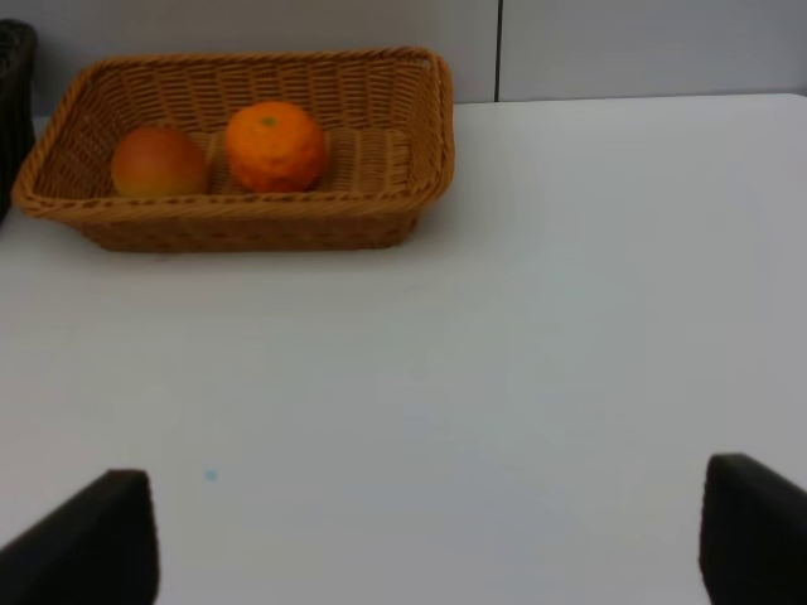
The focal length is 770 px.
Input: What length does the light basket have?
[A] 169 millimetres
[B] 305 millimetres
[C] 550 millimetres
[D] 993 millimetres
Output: [B] 305 millimetres
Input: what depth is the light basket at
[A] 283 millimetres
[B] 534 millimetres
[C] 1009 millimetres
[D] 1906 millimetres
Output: [B] 534 millimetres
